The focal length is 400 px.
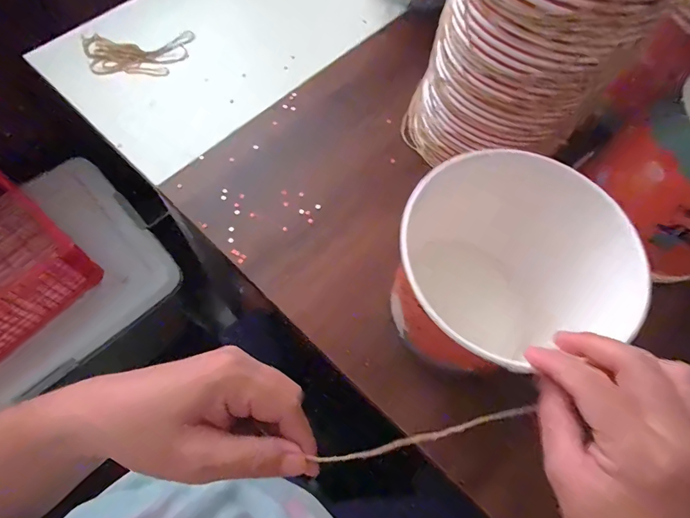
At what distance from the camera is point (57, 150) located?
1.577 ft

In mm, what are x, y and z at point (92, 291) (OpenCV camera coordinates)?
(-462, 59, 709)

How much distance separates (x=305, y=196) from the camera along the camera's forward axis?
0.442 m

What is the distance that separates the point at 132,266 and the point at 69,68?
0.346 metres

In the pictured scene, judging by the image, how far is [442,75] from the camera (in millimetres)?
402

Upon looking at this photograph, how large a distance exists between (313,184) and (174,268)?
49.4cm

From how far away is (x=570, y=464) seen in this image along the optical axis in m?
0.220

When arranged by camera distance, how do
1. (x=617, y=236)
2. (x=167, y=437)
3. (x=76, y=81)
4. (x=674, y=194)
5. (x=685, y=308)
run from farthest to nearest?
(x=76, y=81) → (x=685, y=308) → (x=674, y=194) → (x=617, y=236) → (x=167, y=437)

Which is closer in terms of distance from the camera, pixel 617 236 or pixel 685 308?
pixel 617 236

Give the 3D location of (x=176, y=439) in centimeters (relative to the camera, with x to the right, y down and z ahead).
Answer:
(-8.5, 9.0, 19.7)

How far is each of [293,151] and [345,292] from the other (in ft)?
0.611

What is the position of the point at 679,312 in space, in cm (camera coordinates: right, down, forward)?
(34.9, 5.5, 44.1)

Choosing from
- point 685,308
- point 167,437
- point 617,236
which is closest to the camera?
point 167,437

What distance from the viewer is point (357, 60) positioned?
53.5 cm

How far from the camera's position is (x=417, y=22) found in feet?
1.787

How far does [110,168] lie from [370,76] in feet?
1.296

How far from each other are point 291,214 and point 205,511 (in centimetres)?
28.4

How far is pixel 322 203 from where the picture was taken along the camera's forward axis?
1.451 feet

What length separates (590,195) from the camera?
0.289 meters

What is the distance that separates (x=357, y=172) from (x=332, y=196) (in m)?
0.046

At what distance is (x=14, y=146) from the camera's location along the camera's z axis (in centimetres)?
42.7

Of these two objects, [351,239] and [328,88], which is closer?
[351,239]
